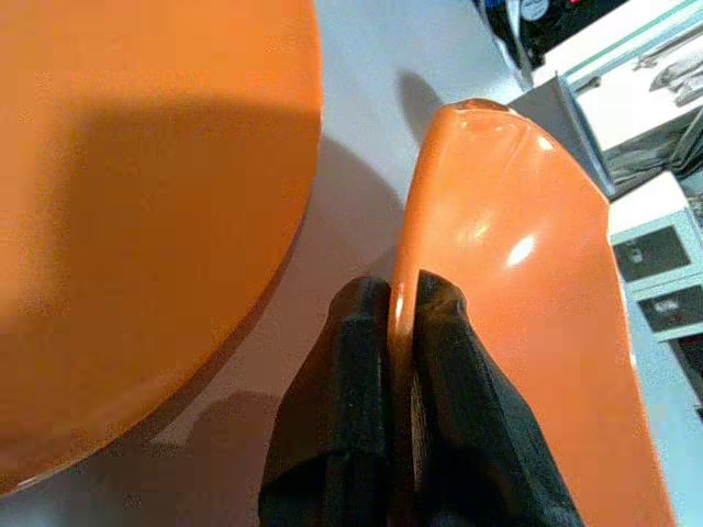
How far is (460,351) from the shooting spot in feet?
0.223

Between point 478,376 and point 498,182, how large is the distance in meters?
0.099

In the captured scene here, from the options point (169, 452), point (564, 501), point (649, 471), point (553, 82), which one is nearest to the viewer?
point (564, 501)

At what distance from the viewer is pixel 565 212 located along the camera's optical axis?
0.181m

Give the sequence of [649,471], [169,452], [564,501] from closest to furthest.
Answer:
[564,501] < [169,452] < [649,471]

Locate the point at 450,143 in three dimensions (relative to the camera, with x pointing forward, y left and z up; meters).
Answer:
(0.100, -0.021, 0.027)

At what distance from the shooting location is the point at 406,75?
0.803 ft

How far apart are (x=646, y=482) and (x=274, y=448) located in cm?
18.1

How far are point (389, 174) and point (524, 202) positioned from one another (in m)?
0.053

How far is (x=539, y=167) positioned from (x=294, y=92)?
0.285 feet

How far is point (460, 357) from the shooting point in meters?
0.067

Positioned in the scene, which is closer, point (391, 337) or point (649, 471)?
point (391, 337)

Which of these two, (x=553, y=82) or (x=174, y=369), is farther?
(x=553, y=82)

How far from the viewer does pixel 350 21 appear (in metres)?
0.216

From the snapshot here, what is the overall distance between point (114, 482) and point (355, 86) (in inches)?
6.48

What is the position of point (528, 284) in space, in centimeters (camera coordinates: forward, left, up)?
(19.0, -7.4, -1.0)

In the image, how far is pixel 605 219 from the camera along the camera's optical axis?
19.0cm

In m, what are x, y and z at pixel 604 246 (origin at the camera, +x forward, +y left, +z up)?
(0.196, -0.109, 0.007)

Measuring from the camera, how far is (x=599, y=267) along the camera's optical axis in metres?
0.198

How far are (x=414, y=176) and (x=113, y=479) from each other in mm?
77

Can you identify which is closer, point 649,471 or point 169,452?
point 169,452

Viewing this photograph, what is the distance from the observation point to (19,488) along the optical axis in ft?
0.219

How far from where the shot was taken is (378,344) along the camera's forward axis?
69 millimetres
